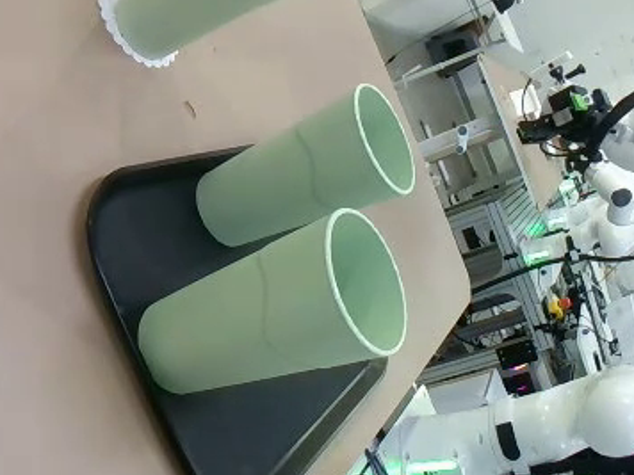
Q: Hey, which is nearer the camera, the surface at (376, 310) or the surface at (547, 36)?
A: surface at (376, 310)
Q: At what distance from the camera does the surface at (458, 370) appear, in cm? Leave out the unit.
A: 244
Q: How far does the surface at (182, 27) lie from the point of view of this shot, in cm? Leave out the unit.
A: 46
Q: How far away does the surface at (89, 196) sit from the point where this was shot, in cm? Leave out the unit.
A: 40
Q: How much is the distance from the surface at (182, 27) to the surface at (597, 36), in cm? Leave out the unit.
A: 403
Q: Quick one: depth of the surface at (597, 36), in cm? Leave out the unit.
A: 380
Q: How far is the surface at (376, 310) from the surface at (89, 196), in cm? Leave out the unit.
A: 20
